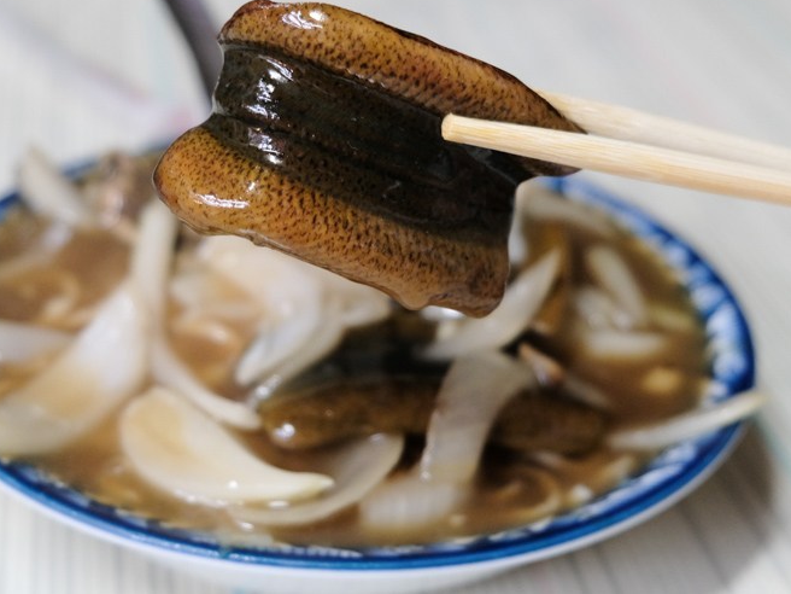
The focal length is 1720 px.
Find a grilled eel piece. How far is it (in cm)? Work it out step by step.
Position in the image: (357, 152)
Edge pixels: (216, 102), (509, 210)
Size in pixels = √((509 − 216)² + (210 − 102)²) = 312 px
Physical size ≈ 6.0 cm
Depth = focal length × physical size ÷ size in pixels = 1720 × 6.0 ÷ 312 = 33.1 cm
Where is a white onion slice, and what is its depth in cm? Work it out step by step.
Position in the image: (87, 360)
Edge pixels: (10, 454), (174, 217)
Size in pixels = √((174 − 10)² + (454 − 217)²) = 288 px
Physical size ≈ 6.6 cm
Depth = focal length × physical size ÷ size in pixels = 1720 × 6.6 ÷ 288 = 39.4 cm
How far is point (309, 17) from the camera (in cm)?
32.1
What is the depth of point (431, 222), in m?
0.342
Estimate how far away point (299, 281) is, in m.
0.416
